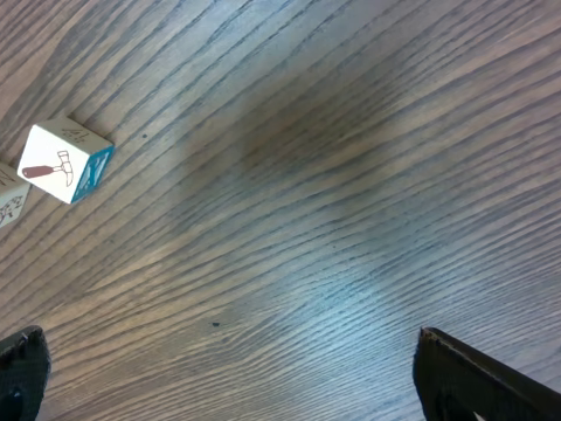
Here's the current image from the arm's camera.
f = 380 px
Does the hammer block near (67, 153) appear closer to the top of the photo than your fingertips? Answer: yes
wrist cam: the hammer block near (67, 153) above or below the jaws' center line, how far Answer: up by 21 mm
